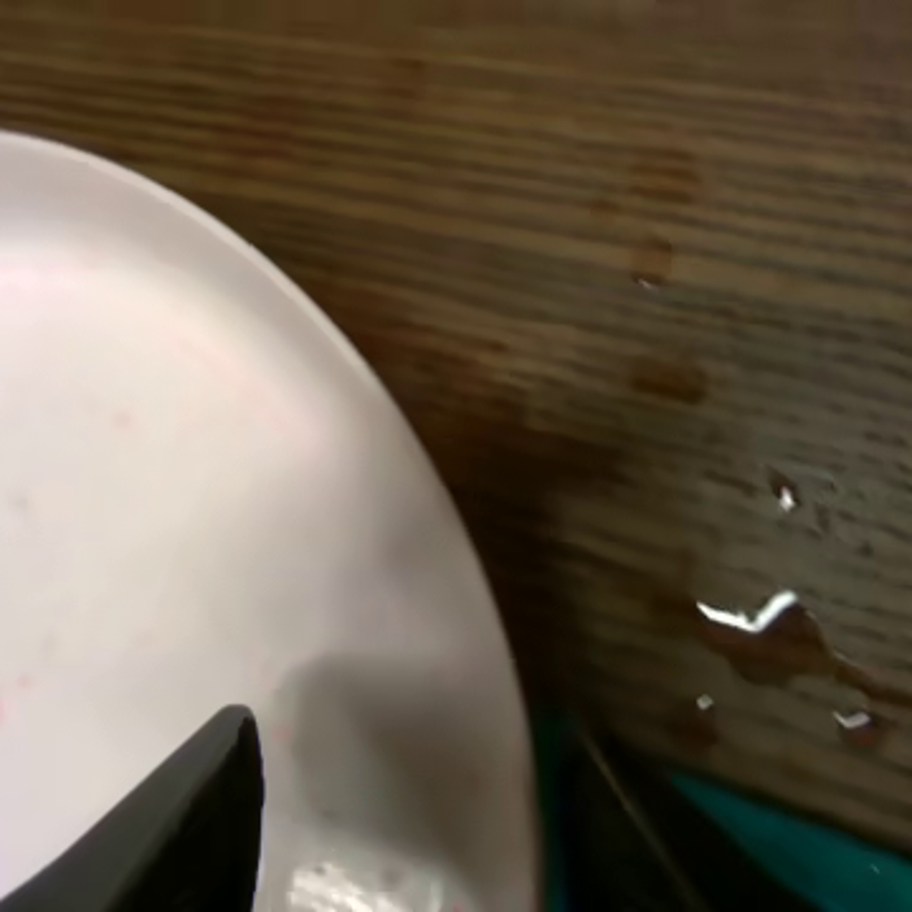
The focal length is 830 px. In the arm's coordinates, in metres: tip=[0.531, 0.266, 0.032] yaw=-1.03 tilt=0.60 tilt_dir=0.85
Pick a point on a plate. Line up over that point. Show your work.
Plate: at (34, 515)
Going straight down, the gripper lands at: (440, 718)
Offset right in the picture ~ -0.069 m
Offset up in the picture ~ 0.030 m
Picture right, in the arm's axes = (cos(yaw), sin(yaw)) = (cos(-1.03), sin(-1.03)) = (0.515, -0.857)
Picture up, in the arm's axes = (-sin(yaw), cos(yaw)) = (0.857, 0.515)
Move = offset right * picture right + offset up * picture up = -0.069 * (0.515, -0.857) + 0.030 * (0.857, 0.515) = (-0.010, 0.075) m
Target = tip + move = (0.531, 0.266) + (-0.010, 0.075) = (0.521, 0.341) m
Length of the move = sqrt((-0.010)**2 + 0.075**2) = 0.076 m
Lined up before moving (within 0.02 m)? 0.076 >= 0.02, so no
